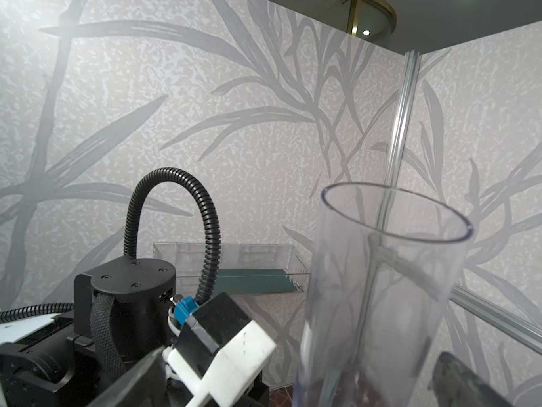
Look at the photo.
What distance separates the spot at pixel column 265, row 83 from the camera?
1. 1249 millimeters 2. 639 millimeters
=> 2.
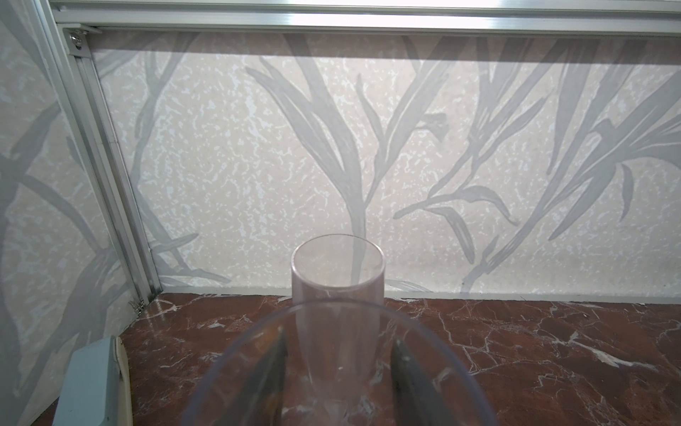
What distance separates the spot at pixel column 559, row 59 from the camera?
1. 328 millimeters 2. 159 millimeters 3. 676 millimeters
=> 1.
